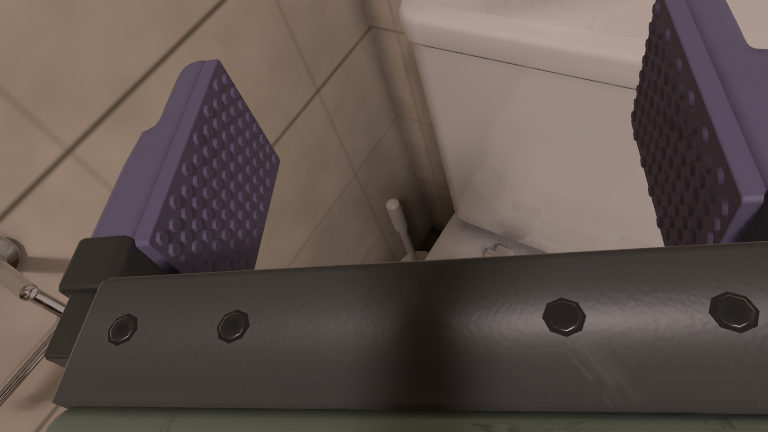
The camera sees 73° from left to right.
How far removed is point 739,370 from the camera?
0.054m

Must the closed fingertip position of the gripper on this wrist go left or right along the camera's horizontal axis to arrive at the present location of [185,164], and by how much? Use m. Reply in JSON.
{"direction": "left", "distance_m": 0.052}

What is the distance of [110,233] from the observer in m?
0.097

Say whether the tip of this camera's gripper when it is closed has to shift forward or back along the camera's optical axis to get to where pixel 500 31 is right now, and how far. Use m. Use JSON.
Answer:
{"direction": "forward", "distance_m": 0.324}

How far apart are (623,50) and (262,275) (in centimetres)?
41.1

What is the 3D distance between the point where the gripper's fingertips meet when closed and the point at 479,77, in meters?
0.407

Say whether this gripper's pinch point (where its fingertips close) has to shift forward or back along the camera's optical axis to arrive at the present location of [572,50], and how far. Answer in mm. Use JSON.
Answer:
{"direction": "forward", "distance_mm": 297}

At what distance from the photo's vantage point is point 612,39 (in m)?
0.412

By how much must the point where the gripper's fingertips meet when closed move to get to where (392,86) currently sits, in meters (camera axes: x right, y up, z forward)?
(0.004, 0.198, 0.790)

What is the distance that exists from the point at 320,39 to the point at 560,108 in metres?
0.383

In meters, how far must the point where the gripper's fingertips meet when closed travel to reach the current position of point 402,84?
0.794

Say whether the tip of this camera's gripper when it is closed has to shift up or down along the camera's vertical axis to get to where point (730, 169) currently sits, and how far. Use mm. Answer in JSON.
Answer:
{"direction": "down", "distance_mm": 24}

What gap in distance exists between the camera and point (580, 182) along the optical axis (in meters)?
0.560

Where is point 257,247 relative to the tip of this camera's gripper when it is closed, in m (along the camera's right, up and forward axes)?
(-0.044, -0.039, 0.008)

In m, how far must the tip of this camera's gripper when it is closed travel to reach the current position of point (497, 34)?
0.361

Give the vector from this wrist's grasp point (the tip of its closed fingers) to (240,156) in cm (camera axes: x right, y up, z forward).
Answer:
(-4.7, -1.6, 0.2)

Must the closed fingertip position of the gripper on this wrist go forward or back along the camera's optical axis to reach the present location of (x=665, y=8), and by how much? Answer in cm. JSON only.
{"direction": "back", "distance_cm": 2.9}

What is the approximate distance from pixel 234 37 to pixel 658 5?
58.1 centimetres

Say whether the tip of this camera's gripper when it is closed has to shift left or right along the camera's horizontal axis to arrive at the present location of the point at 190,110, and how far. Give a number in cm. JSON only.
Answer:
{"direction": "left", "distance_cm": 5.4}

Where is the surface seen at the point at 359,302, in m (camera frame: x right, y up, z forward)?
(-0.003, -0.011, 0.069)
